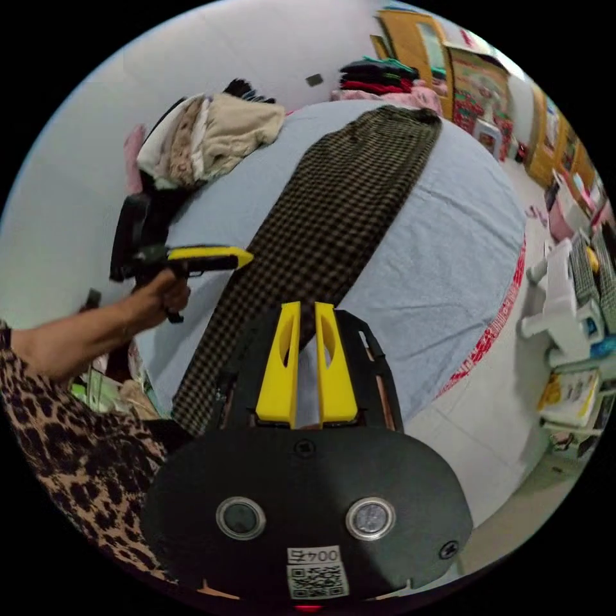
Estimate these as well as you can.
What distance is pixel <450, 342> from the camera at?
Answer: That's 22.6 centimetres.
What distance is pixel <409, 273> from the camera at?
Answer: That's 27.8 centimetres.
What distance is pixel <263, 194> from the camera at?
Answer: That's 47.2 centimetres.
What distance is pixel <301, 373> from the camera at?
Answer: That's 28.9 centimetres.
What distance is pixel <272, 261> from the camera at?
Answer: That's 36.2 centimetres.
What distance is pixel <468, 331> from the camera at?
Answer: That's 21.8 centimetres.
